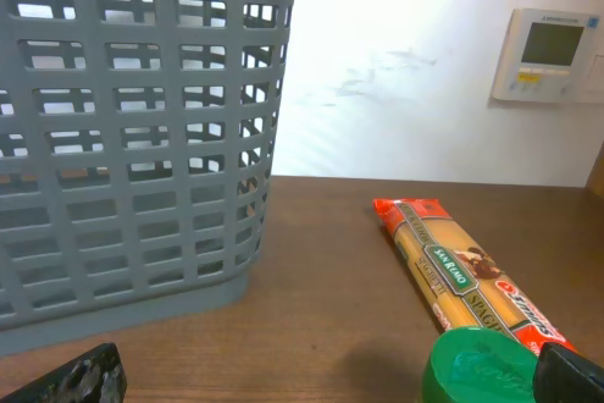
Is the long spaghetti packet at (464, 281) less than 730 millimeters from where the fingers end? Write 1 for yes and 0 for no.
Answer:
1
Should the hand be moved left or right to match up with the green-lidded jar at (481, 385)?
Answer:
My answer: right.
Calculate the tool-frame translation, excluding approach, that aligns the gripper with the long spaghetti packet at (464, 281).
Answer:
It's 121 millimeters right and 134 millimeters down.
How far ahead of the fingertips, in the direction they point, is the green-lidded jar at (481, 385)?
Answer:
78 millimeters or so.
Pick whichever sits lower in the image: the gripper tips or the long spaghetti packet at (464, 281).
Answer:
In the image, the gripper tips appear lower than the long spaghetti packet at (464, 281).
